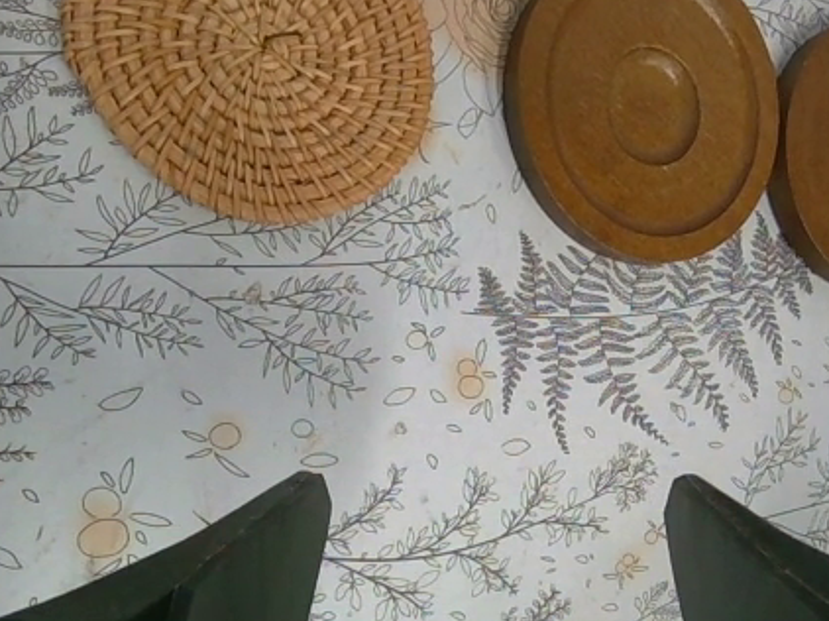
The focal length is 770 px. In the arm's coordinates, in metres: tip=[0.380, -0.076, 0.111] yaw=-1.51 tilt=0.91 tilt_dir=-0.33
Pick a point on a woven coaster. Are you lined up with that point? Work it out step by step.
Woven coaster: at (248, 48)
Spot straight below the gripper: (358, 438)
Error right in the image ≈ -0.033 m
Error up in the image ≈ 0.111 m
Image right, in the arm's axes = (cos(yaw), sin(yaw)) = (cos(-1.51), sin(-1.51)) = (0.061, -0.998)
Image up, in the arm's axes = (-sin(yaw), cos(yaw)) = (0.998, 0.061)
Move = error right × image right + error up × image up = -0.033 × (0.061, -0.998) + 0.111 × (0.998, 0.061) = (0.109, 0.040) m
Goal = tip + move = (0.380, -0.076) + (0.109, 0.040) = (0.489, -0.036) m
Distance to move = √(0.109² + 0.040²) = 0.116 m
Lined up (within 0.02 m)? 0.116 ≥ 0.02, so no
